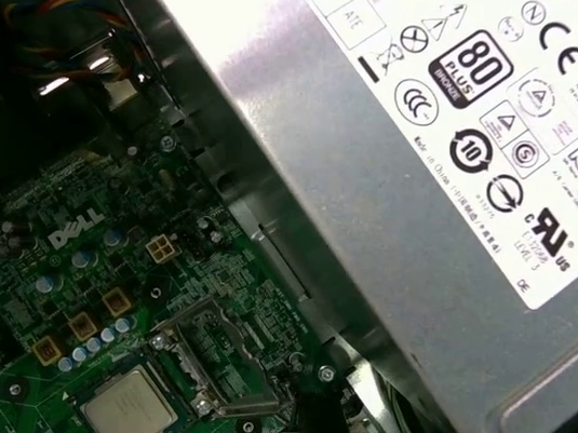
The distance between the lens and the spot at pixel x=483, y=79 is 0.07 meters.
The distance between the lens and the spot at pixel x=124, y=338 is 0.19 meters.
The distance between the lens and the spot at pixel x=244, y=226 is 0.21 meters.
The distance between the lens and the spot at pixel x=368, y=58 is 0.07 meters.
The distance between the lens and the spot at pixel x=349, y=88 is 0.07 meters.
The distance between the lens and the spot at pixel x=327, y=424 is 0.12 meters.
